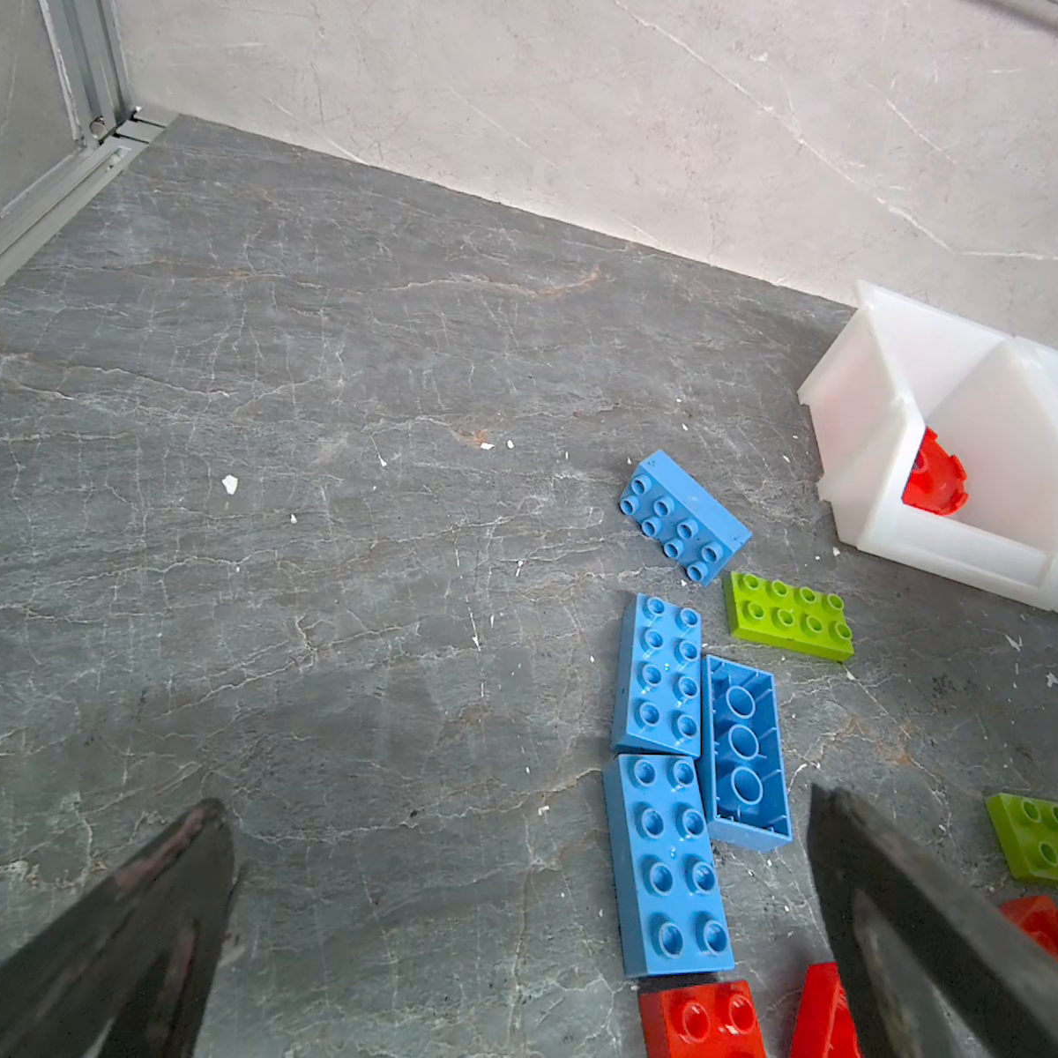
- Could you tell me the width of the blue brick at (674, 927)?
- My estimate is 3.5 centimetres.
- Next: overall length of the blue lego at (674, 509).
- 6.3 centimetres.
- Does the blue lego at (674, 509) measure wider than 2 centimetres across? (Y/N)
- Y
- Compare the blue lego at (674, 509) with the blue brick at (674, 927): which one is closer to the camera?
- Should be the blue brick.
